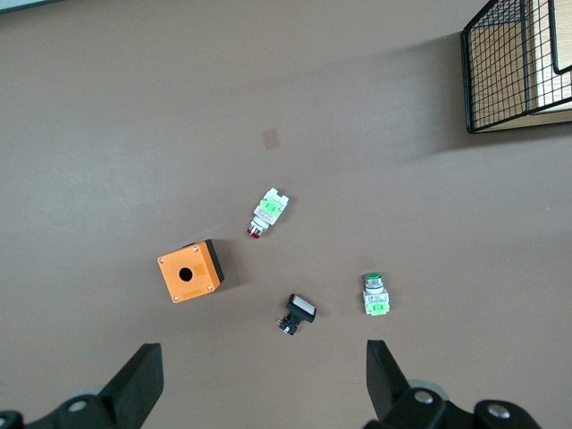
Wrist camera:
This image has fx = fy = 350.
What's the orange box located at <191, 270>'s width, in centimeters? No need to be exact. Digits only.
=> 9
